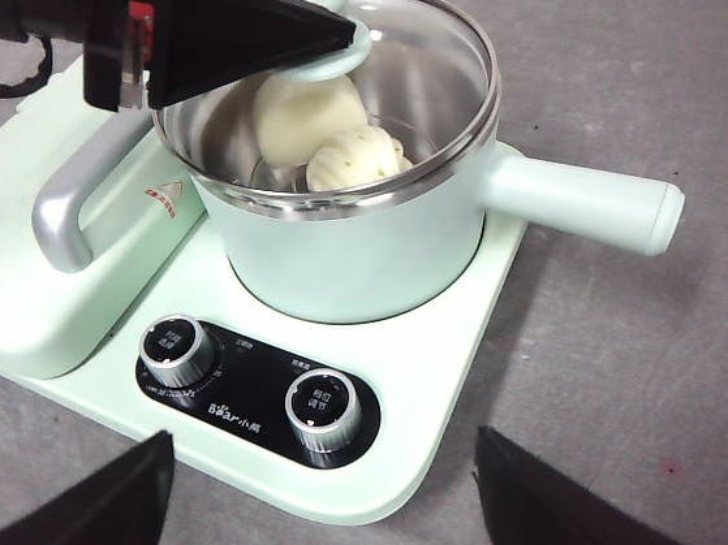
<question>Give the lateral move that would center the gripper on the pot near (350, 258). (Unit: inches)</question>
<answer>Right by 0.5 inches.</answer>
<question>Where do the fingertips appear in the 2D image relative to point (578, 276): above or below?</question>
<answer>Below.</answer>
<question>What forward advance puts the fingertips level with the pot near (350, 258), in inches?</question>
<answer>~6.0 inches.</answer>
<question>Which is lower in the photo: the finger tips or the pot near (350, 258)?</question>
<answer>The finger tips.</answer>
